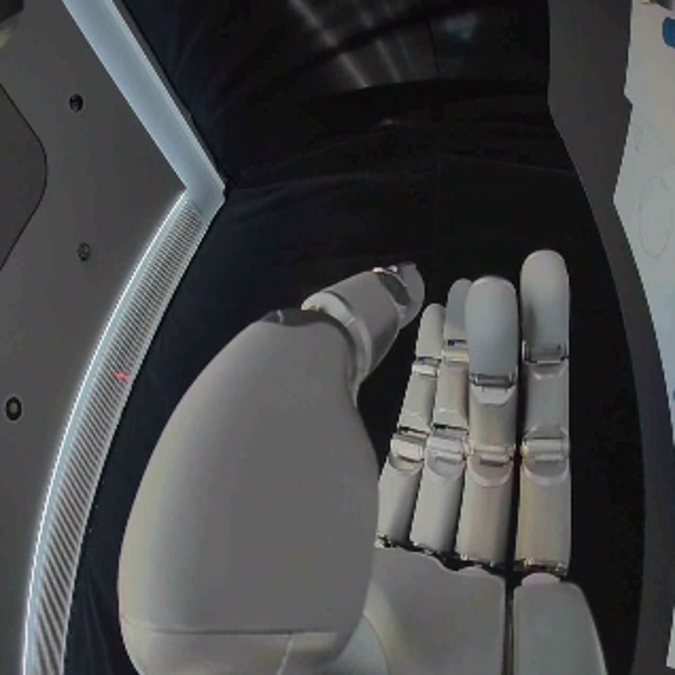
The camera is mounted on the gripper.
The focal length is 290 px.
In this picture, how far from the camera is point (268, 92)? 1.190 m
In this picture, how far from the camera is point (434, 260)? 0.751 m
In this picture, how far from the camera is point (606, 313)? 0.476 m
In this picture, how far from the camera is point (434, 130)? 0.976 m
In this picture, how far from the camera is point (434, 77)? 0.942 m
